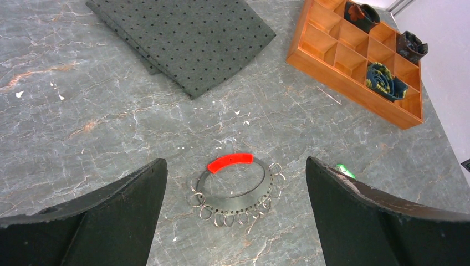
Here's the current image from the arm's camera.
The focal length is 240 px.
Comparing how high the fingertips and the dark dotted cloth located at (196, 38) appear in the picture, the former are lower.
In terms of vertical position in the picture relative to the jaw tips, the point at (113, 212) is further down.
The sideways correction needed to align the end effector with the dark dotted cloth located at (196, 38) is 0.07 meters to the left.
